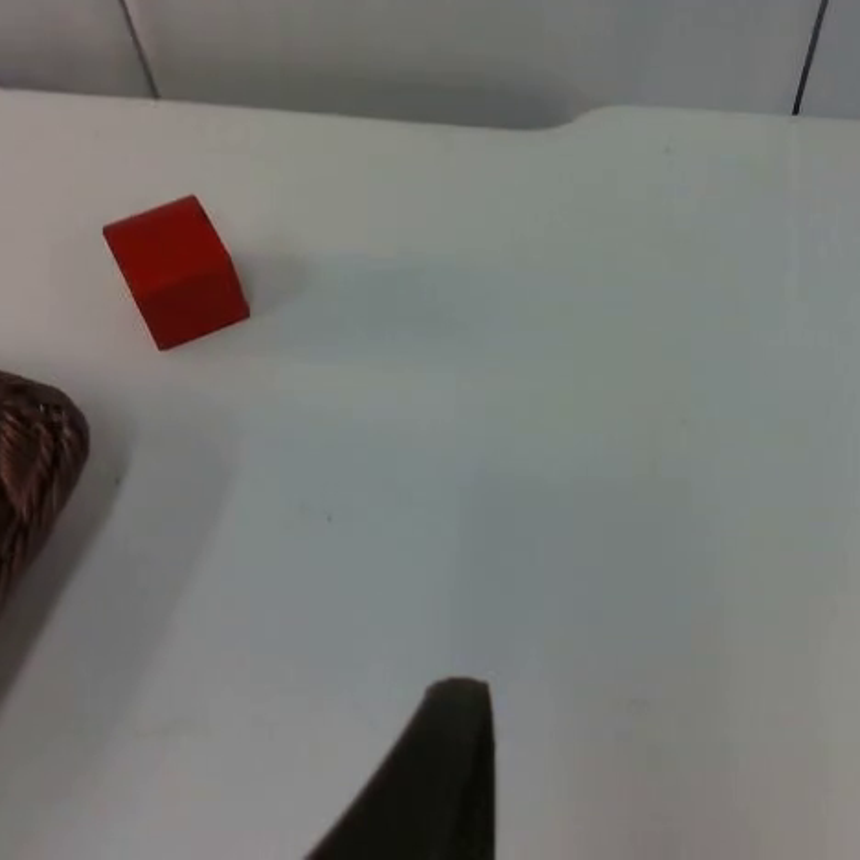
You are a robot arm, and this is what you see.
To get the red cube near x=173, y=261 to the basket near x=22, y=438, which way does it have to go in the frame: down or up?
down
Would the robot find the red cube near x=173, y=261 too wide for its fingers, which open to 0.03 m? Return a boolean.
true
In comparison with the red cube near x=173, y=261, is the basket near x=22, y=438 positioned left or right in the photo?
left
